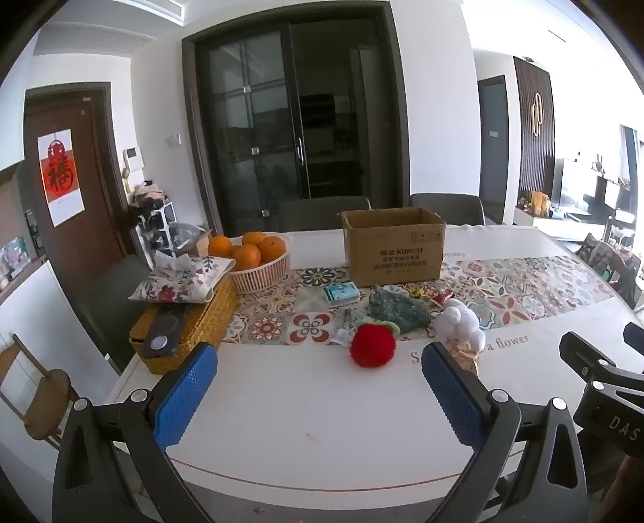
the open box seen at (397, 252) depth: 0.540m
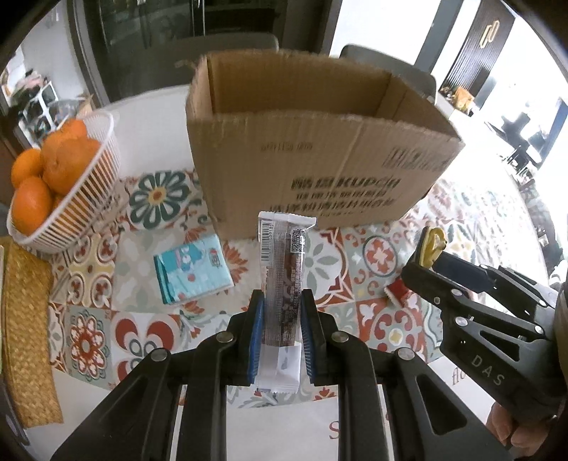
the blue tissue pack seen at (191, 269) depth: 0.189m
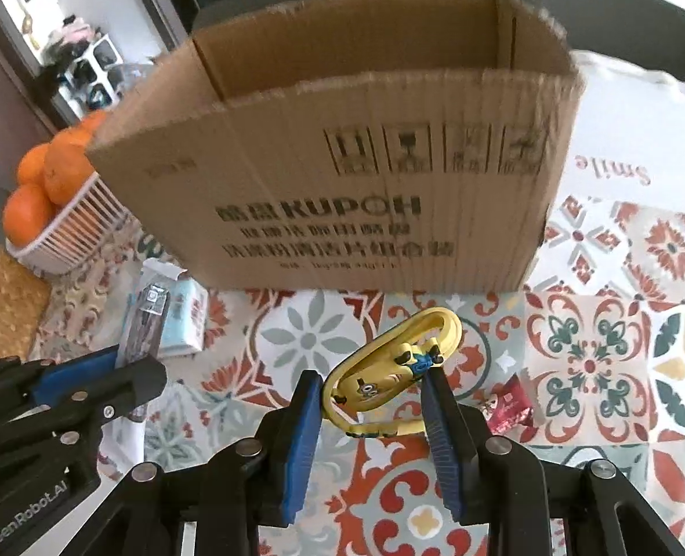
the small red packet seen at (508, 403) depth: 0.166m
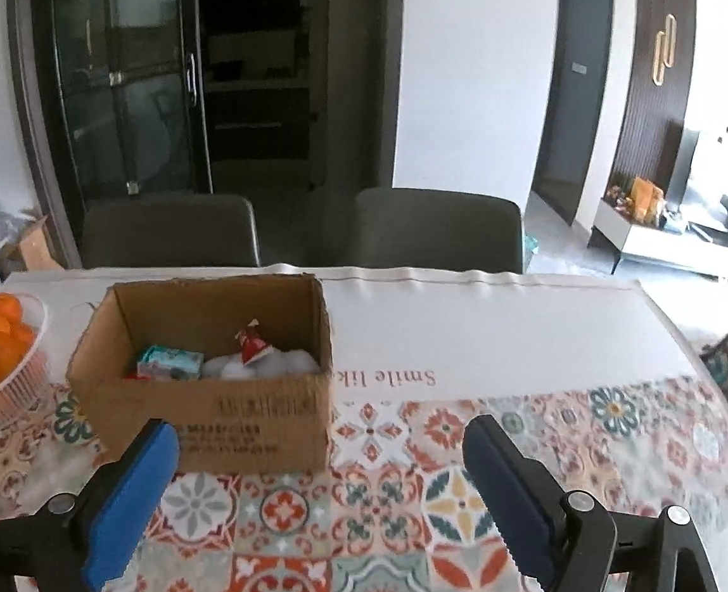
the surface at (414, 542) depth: 0.320m
